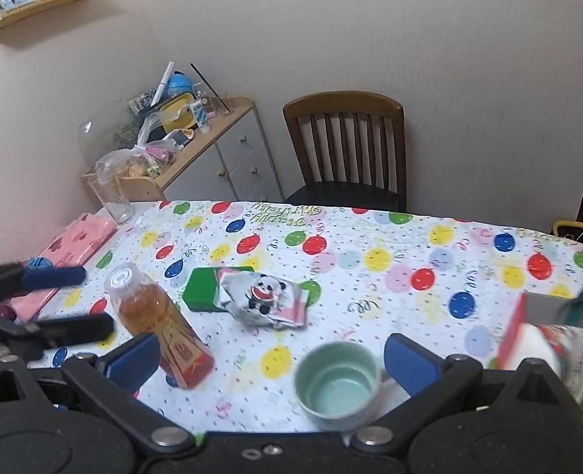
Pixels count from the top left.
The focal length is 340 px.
Query: Tell me the distance from the viewpoint to pixel (95, 278). Tell me briefly.
Result: Looks like 67.2 cm.
Query: Which is farther away in this picture, pixel (82, 0) or pixel (437, 392)? Answer in a sentence.
Result: I think pixel (82, 0).
Query: Estimate how far from the lens pixel (225, 144) is. Tell me briefly.
Result: Close to 112.6 cm.
